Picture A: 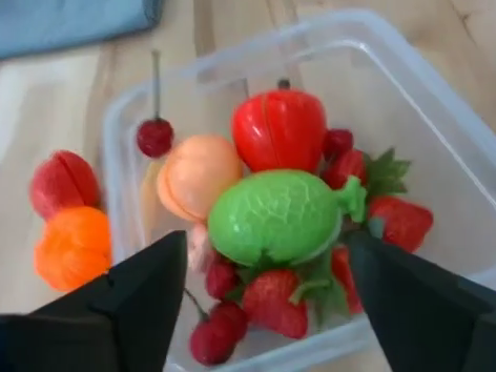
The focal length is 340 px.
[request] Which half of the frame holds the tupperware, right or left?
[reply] right
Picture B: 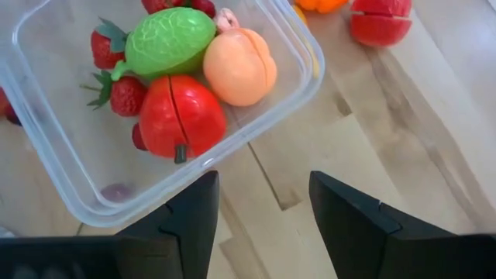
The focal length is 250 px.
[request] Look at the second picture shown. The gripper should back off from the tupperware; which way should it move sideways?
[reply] right
